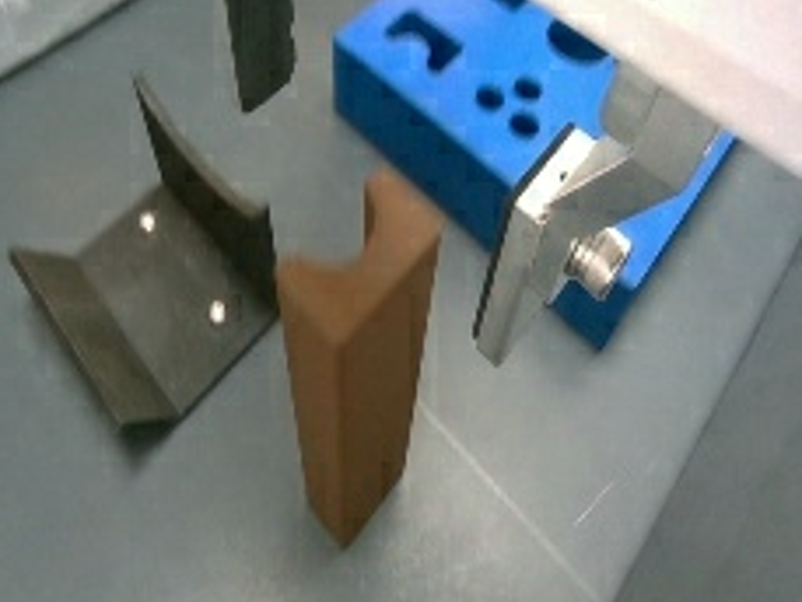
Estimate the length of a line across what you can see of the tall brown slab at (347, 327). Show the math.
Real size: about 13.6 cm
Edge pixels: (319, 512), (370, 180)
Apparent size = sqrt((370 - 319)^2 + (512 - 180)^2) = 336 px
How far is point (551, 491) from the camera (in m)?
0.288
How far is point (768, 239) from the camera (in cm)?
35.8
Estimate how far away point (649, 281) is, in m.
0.345
